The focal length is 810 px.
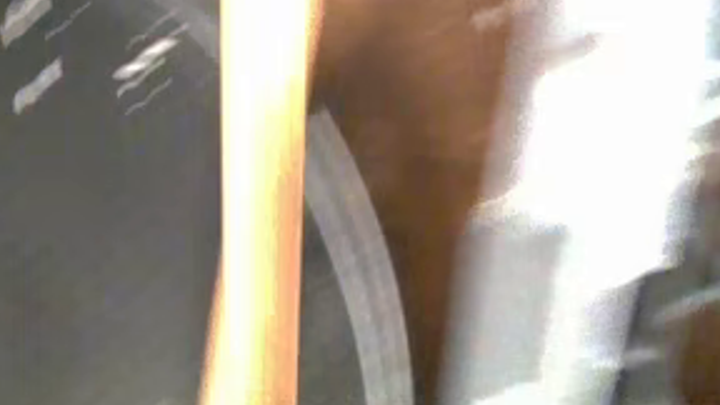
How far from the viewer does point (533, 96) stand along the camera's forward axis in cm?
23.8

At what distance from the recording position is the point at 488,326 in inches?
8.61

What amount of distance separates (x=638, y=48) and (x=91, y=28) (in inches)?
6.06

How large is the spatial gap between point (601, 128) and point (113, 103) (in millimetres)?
141

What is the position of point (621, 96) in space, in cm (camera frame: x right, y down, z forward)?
(5.0, -2.1, 16.5)

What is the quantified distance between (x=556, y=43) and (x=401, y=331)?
9.2cm

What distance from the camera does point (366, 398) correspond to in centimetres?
23.2

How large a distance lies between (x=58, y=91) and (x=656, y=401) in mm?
192

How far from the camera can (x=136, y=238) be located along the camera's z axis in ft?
0.791

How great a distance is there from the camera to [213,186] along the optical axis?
9.42 inches

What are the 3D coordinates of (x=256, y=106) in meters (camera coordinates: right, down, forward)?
(-0.010, -0.009, 0.078)

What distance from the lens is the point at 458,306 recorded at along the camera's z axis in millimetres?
239

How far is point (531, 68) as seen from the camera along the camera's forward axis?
0.781 ft

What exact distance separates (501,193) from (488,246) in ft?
0.056

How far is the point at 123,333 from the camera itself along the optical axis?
0.797 ft

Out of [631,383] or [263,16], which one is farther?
[631,383]

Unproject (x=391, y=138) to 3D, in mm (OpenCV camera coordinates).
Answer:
(8, -19, 240)

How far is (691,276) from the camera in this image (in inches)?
8.87

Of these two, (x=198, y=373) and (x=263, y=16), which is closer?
(x=263, y=16)

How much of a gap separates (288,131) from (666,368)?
0.182 meters

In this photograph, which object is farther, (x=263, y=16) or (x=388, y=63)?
(x=388, y=63)
